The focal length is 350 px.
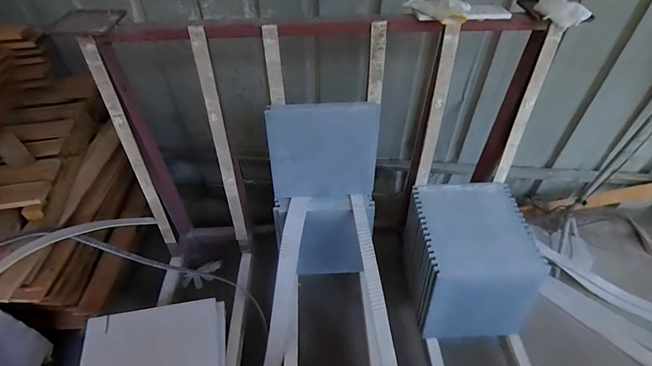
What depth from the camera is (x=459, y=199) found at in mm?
1120

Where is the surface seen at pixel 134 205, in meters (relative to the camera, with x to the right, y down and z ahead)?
(-0.720, 0.083, 1.319)

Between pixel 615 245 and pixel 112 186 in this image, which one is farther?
pixel 615 245

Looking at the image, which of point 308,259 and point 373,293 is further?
point 308,259

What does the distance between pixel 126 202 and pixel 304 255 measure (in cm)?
69.8

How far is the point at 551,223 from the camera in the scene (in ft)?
4.86

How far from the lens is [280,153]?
1028 millimetres

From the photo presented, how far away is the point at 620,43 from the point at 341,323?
133.4 cm

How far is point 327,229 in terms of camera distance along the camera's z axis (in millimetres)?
1136

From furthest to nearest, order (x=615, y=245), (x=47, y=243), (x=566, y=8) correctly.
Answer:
(x=615, y=245) → (x=47, y=243) → (x=566, y=8)

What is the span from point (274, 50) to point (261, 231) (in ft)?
2.60

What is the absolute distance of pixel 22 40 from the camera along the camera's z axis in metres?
1.33

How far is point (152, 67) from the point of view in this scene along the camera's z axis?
1035 mm

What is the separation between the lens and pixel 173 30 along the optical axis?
83.2 centimetres

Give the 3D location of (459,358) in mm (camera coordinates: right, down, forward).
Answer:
(425, 560, 1119)

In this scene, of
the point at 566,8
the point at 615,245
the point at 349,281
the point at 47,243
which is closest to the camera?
the point at 566,8

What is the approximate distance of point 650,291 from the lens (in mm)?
1372

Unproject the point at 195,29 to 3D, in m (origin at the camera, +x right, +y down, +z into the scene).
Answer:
(-0.319, -0.374, 0.856)

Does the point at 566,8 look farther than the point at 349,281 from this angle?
No

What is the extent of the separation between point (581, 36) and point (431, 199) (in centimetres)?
74.0

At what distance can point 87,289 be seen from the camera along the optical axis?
4.045 feet

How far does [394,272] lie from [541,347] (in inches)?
25.30

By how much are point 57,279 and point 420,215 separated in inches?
43.52
